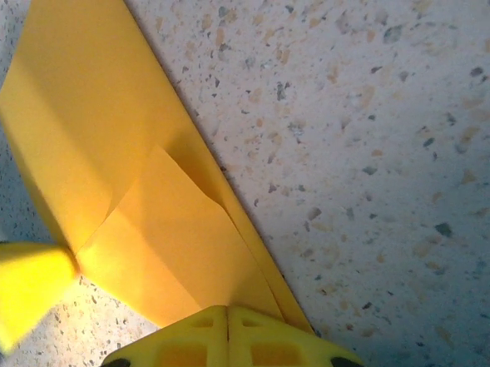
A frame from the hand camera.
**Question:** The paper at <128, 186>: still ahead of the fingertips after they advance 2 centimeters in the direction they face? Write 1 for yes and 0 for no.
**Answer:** 1

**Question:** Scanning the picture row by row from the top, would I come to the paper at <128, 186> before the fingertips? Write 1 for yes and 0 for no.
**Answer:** 1

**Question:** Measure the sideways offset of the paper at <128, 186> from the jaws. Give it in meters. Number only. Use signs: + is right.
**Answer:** -0.036

